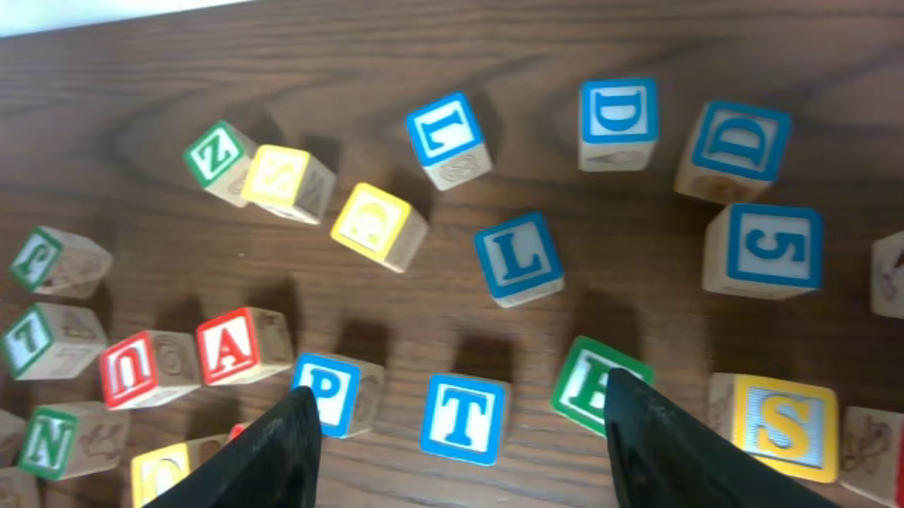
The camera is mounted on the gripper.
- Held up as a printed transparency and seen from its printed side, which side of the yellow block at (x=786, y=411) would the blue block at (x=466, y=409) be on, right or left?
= left
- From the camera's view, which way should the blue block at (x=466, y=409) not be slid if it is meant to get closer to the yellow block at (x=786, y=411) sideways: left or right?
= left
